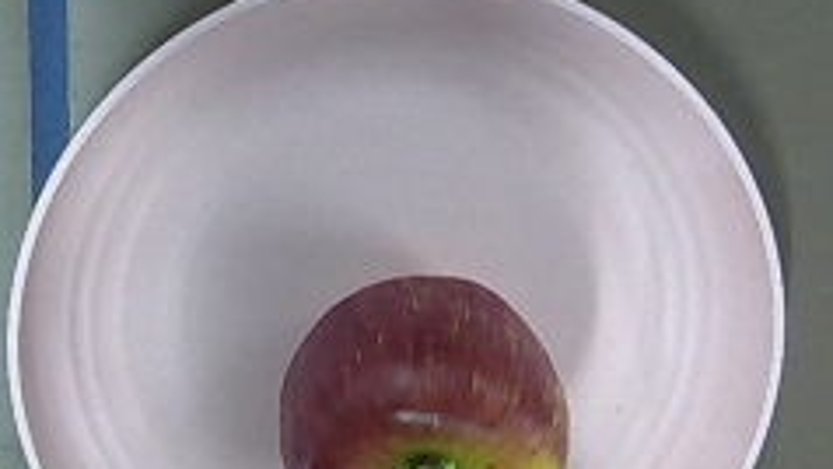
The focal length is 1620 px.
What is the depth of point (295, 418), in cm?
39.5
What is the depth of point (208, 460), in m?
0.445
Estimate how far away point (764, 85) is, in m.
0.428
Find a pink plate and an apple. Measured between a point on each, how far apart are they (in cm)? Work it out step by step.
Pink plate: pixel (362, 124), depth ≈ 42.3 cm
Apple: pixel (425, 404), depth ≈ 37.2 cm
Difference in the image plane ≈ 6.7 cm
Depth difference = 42.3 - 37.2 = 5.1 cm
Distance = sqrt(difference in the image plane^2 + depth difference^2) = sqrt(6.7^2 + 5.1^2) = 8.4 cm
